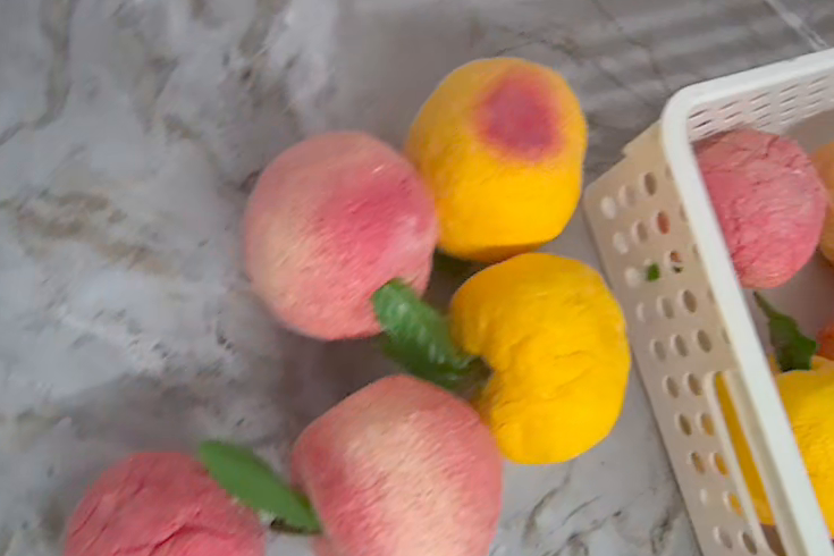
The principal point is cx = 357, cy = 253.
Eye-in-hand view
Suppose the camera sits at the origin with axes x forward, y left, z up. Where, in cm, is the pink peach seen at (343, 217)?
(24.6, 0.2, 2.1)
